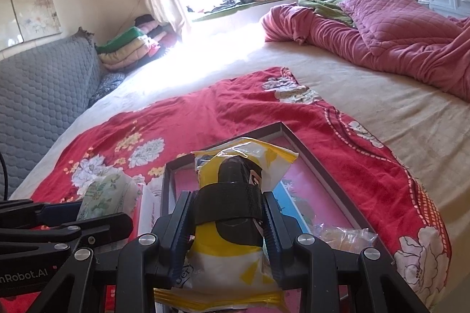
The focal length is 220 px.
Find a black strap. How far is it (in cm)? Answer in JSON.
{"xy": [220, 201], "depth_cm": 9.8}
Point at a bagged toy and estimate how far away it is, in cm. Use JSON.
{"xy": [226, 272], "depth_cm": 7.8}
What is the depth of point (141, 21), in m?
2.34
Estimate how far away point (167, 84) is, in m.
0.97
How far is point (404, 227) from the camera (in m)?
0.18
